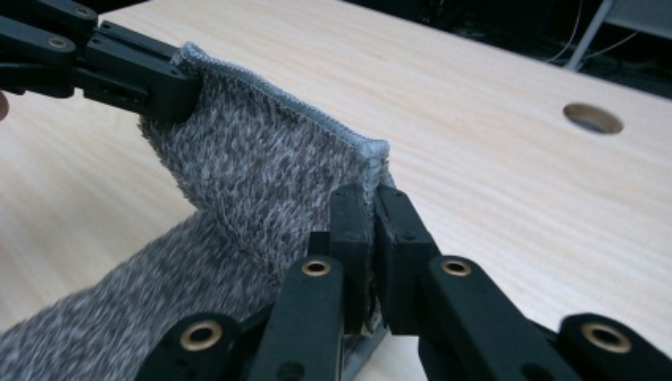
How much extra depth does the spot at (495, 21) have over the spot at (576, 118)? Roughly is fine. Use a full sentence. In this image, the spot at (495, 21) is behind the spot at (576, 118) by roughly 158 cm.
What's the range from the camera to the spot at (374, 75)? Roughly is fine. Use a full sentence. Judging by eye, the spot at (374, 75) is 36 cm from the camera.
Distance of the spot at (257, 154) from the lens? Roughly is fine. Use a full sentence. The estimated depth of the spot at (257, 154) from the camera is 11 cm.
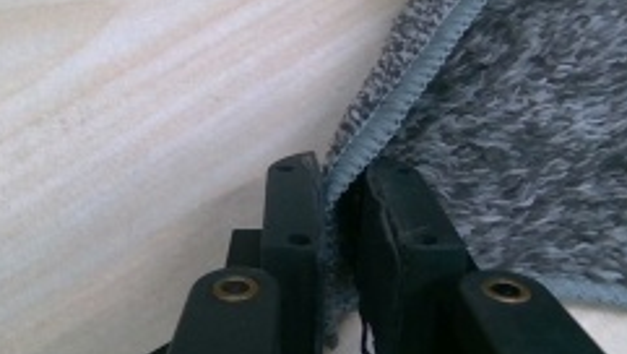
How much extra depth does the spot at (66, 1) have over the spot at (118, 269)? Roughly is fine. Use a full sentence. In this image, the spot at (66, 1) is behind the spot at (118, 269) by roughly 2 cm.
What's the range from the camera to the spot at (516, 326)? Roughly is fine. Use a full sentence. Judging by eye, the spot at (516, 326) is 6 cm from the camera.
Distance of the spot at (344, 295) from the lens? Roughly is fine. Use a full sentence. The estimated depth of the spot at (344, 295) from the camera is 10 cm.
